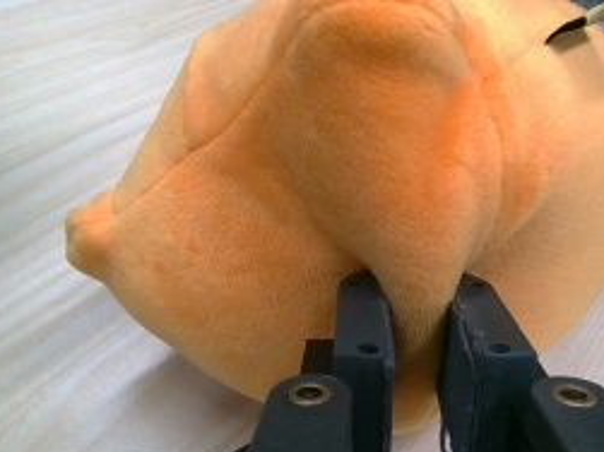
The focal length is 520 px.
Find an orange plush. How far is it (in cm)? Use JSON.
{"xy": [386, 155], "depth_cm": 9.0}
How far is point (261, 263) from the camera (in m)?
0.106
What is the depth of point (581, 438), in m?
0.062
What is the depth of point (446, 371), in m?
0.095
